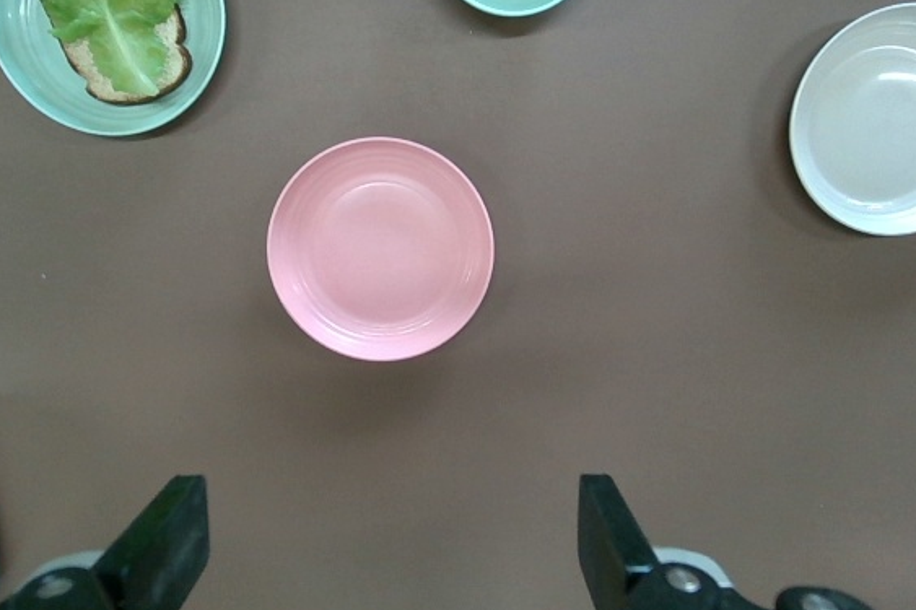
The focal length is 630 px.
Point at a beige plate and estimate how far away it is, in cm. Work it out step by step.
Pixel: (881, 117)
Edge pixels: (869, 13), (869, 233)
Apparent size = 233 - 13 = 220 px
True size: about 18.7 cm
Depth = focal length * true size / apparent size = 630 * 18.7 / 220 = 53.5 cm
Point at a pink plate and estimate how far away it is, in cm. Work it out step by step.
Pixel: (379, 246)
Edge pixels: (267, 248), (493, 248)
Apparent size = 493 - 267 = 226 px
True size: about 19.6 cm
Depth = focal length * true size / apparent size = 630 * 19.6 / 226 = 54.6 cm
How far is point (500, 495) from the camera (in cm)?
60.8
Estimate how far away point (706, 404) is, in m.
0.595
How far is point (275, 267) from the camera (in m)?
0.550
